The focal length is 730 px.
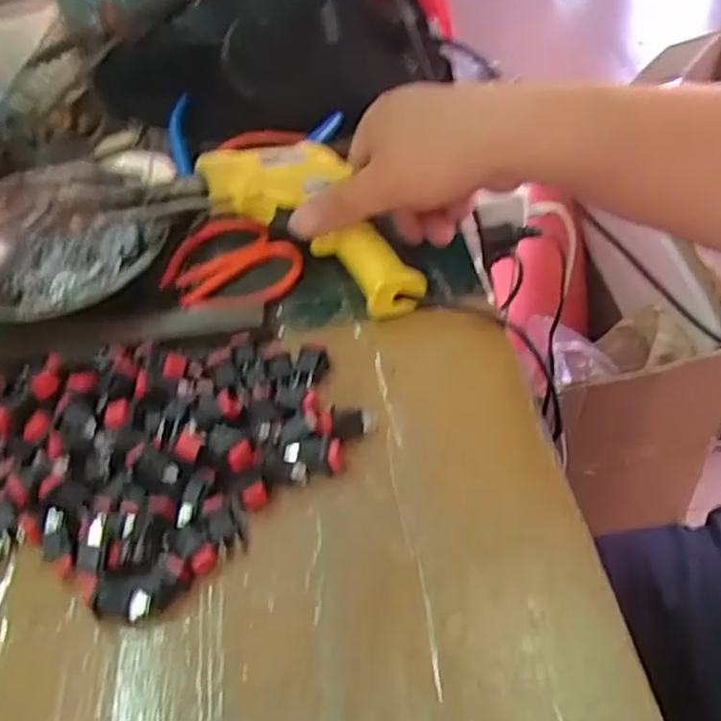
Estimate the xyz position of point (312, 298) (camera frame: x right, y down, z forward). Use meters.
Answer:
(-0.027, -0.036, 0.425)

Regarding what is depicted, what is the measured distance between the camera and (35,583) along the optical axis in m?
0.311

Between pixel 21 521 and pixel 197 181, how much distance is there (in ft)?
0.710

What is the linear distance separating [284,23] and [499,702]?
447 millimetres

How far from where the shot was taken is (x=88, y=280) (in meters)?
0.421

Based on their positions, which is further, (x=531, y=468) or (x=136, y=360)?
(x=136, y=360)

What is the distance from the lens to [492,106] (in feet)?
1.225

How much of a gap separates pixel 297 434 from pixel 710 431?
2.175 ft

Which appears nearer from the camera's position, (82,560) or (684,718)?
(82,560)

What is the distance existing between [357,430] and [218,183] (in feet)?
0.603

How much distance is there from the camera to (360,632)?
28.0 centimetres

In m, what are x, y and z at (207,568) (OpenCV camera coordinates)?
(-0.062, 0.085, 0.299)

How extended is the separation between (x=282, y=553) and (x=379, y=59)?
384 mm

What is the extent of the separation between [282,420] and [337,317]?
0.082 meters

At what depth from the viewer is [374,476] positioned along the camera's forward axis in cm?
32.9

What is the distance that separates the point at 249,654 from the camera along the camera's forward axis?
0.276 metres

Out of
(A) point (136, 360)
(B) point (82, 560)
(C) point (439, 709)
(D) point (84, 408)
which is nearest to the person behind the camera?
(C) point (439, 709)

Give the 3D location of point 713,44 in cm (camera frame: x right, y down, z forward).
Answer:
(76.0, -67.9, 155.9)

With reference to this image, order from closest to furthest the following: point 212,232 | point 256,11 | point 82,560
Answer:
point 82,560 < point 212,232 < point 256,11

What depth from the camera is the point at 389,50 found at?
0.547 metres

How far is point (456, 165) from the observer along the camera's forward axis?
38.2cm

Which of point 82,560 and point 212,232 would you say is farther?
point 212,232

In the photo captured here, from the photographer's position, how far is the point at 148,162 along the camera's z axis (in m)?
0.485
